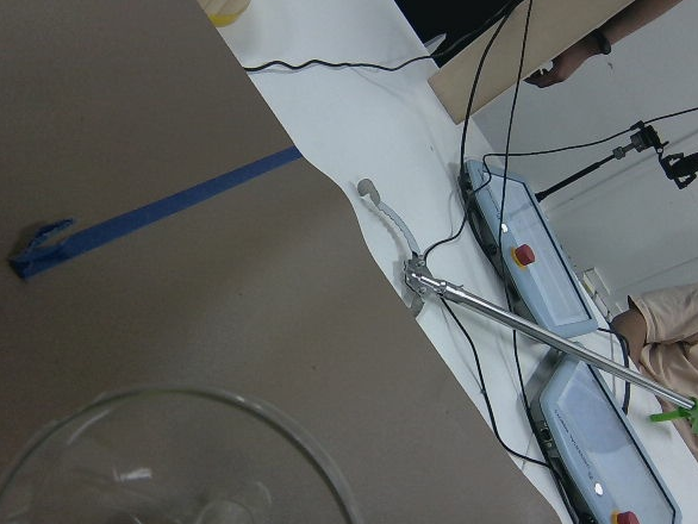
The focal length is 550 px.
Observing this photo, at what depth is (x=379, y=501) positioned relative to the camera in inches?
12.40

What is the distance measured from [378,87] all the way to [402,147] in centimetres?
10.3

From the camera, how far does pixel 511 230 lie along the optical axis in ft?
2.79

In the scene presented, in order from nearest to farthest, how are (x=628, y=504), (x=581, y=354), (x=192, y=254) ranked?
(x=192, y=254)
(x=628, y=504)
(x=581, y=354)

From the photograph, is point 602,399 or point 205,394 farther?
point 602,399

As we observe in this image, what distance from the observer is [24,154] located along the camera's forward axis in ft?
0.83

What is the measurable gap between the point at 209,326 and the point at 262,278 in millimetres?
53

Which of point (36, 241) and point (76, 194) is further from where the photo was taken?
point (76, 194)

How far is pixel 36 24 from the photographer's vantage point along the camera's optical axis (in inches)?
11.51

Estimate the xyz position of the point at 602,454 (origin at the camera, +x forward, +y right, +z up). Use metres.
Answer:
(0.722, 0.330, -0.251)

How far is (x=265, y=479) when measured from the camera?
0.883 ft

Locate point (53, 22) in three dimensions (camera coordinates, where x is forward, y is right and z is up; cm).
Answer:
(30.1, -16.2, 13.2)

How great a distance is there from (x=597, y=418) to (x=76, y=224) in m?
0.73

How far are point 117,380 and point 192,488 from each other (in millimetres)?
58

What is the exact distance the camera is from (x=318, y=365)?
328 millimetres

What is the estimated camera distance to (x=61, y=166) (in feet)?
0.87

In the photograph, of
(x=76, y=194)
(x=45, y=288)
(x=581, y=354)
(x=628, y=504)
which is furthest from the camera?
(x=581, y=354)

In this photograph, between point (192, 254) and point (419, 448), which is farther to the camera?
point (419, 448)

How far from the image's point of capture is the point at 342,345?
35.1 centimetres

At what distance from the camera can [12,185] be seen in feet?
0.80

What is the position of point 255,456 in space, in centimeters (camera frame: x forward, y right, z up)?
(27.1, -4.6, -9.6)

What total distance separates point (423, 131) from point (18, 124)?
2.189 feet

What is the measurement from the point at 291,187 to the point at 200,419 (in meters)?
0.18
